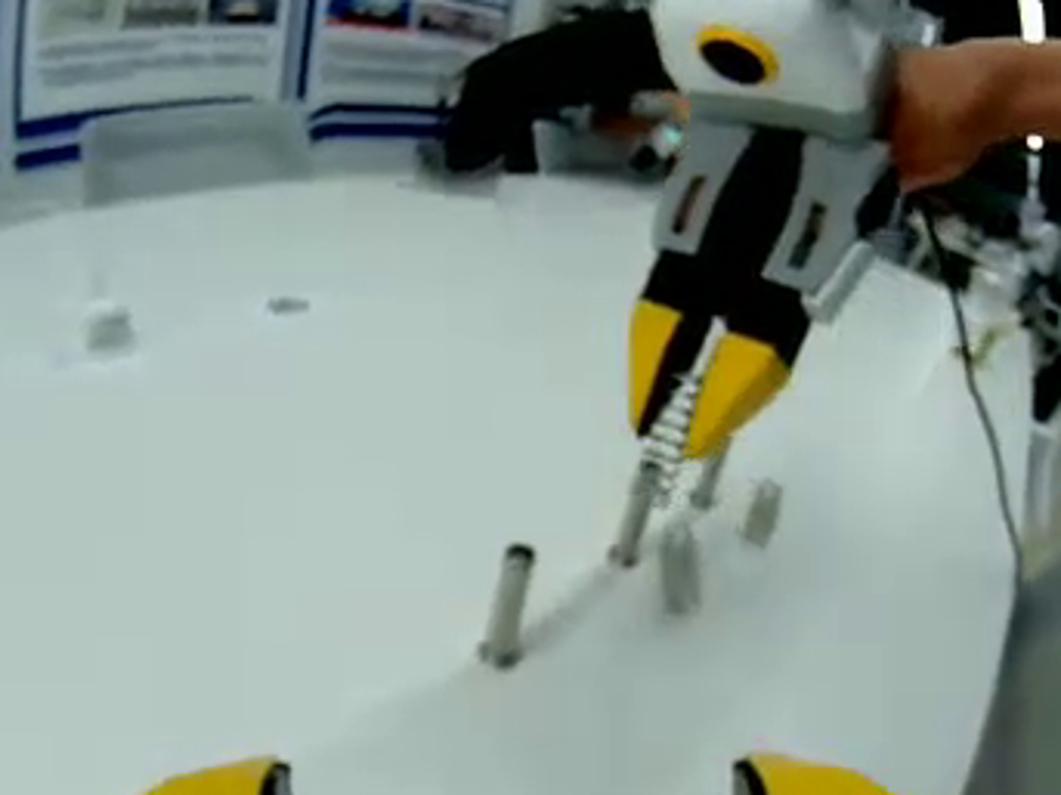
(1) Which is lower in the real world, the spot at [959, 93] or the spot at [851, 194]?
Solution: the spot at [851, 194]
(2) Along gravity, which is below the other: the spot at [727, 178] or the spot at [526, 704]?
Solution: the spot at [526, 704]
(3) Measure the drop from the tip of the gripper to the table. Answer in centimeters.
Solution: around 10.1 centimeters
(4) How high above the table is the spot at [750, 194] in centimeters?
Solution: around 19.0 centimeters
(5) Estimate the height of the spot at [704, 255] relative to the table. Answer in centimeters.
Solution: around 16.5 centimeters
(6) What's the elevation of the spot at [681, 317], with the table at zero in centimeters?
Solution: around 14.4 centimeters
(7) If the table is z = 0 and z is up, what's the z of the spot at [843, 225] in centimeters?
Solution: around 19.2 centimeters
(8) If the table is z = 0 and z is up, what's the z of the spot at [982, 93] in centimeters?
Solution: around 26.6 centimeters
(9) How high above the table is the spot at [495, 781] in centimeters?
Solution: around 0.0 centimeters
